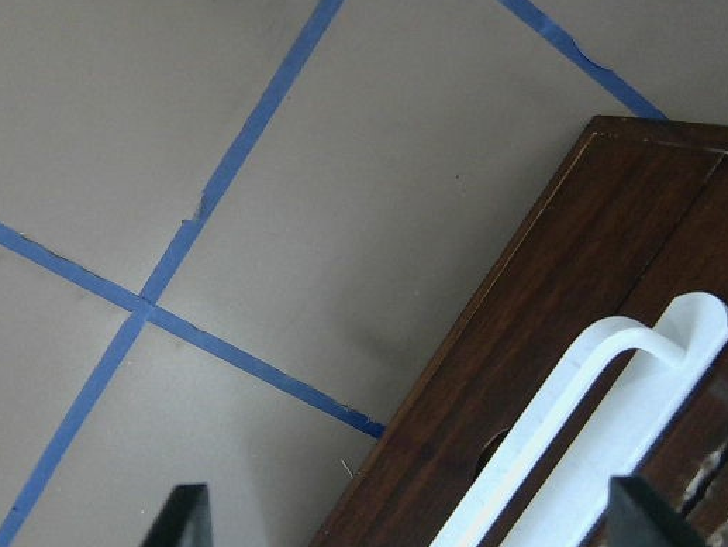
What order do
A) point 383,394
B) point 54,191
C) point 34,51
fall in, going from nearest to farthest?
point 34,51, point 54,191, point 383,394

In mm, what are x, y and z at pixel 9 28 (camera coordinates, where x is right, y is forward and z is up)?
(-167, 301, 115)

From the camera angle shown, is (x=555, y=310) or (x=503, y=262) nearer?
(x=555, y=310)

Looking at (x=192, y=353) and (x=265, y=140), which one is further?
(x=192, y=353)

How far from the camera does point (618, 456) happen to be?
0.742 ft

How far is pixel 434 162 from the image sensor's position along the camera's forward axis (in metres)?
0.358

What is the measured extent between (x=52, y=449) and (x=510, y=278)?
27.2cm

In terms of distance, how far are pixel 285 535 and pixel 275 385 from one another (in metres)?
0.103

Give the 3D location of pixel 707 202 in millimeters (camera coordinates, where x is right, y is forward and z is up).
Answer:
(136, 256, 28)

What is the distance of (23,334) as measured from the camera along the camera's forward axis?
344 mm

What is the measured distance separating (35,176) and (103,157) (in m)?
0.034

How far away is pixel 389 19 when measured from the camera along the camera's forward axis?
0.331 m

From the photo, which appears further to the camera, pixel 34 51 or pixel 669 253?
pixel 34 51

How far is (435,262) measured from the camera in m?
0.376

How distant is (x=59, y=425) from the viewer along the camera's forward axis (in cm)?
36.2

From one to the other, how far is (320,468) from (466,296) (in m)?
0.138

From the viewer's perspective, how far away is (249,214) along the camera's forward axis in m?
0.348

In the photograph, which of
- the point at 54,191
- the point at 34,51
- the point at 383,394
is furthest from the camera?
the point at 383,394

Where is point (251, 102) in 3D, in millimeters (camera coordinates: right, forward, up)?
(-58, 331, 88)

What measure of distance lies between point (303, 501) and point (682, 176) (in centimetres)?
28.2

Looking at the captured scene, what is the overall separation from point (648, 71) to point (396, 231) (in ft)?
0.558

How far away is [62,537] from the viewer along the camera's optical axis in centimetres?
38.3

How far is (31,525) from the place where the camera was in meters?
0.377
